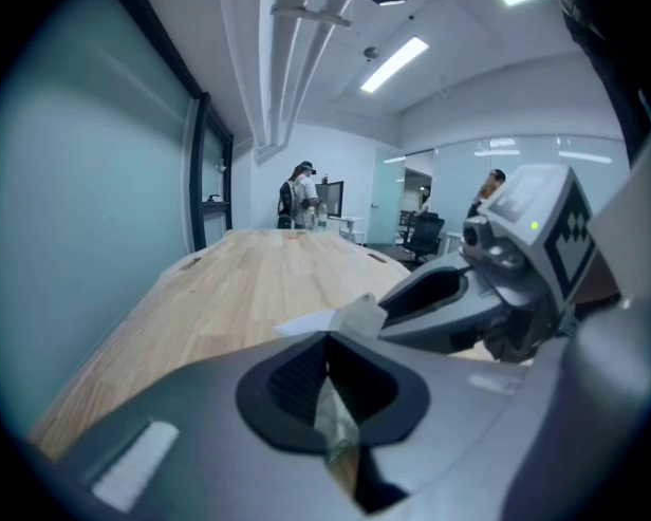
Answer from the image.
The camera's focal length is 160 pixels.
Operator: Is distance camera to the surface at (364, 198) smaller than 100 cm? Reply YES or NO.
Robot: NO.
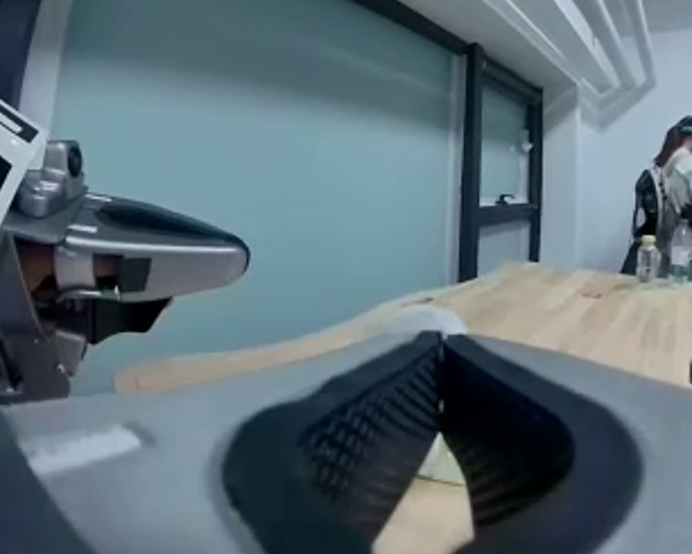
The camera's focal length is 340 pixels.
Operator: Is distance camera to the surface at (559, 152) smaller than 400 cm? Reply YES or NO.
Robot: YES.
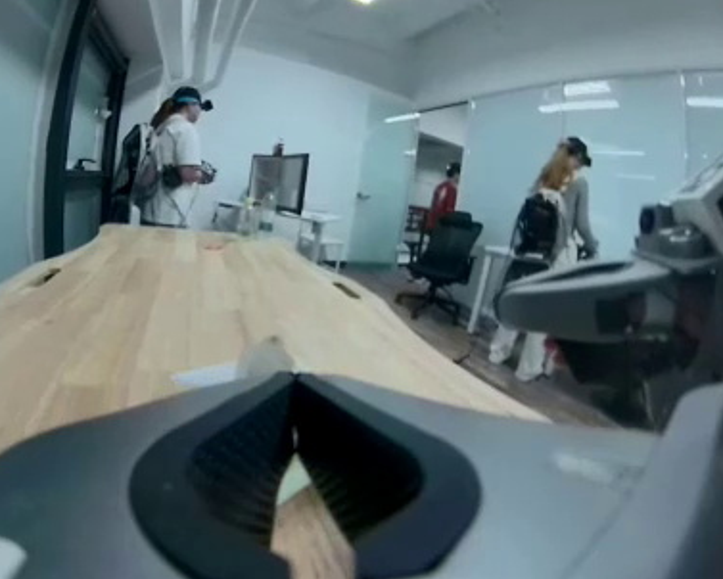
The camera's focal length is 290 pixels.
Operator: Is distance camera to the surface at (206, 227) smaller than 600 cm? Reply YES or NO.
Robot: YES.
